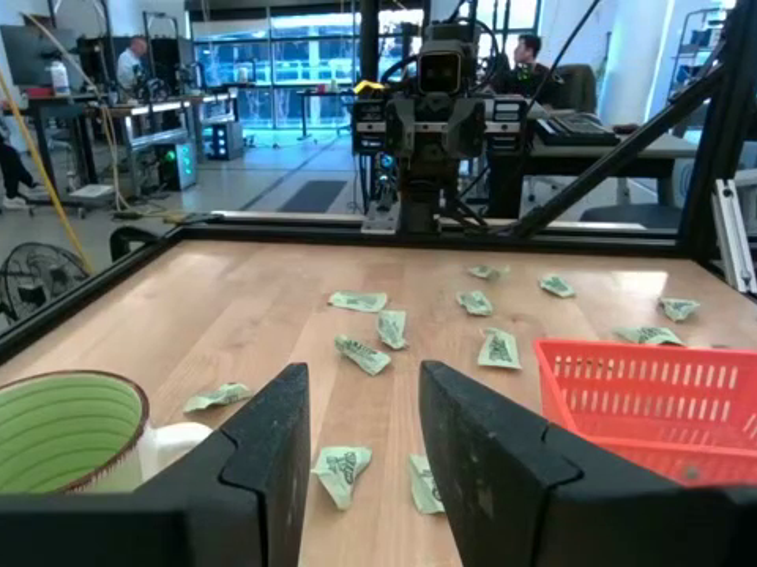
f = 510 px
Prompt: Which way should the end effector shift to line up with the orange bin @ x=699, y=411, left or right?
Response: The answer is right.

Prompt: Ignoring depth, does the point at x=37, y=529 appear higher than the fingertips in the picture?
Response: No.

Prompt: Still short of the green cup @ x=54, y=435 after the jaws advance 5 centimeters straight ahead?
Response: Yes

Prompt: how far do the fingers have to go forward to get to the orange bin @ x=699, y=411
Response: Something like 20.7 centimeters.

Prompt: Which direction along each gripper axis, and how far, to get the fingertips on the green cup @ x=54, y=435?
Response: Move the gripper 13.4 centimeters to the left, 9.3 centimeters down and 10.6 centimeters forward.

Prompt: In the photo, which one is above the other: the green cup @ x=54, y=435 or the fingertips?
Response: The fingertips appear above the green cup @ x=54, y=435 in the photo.

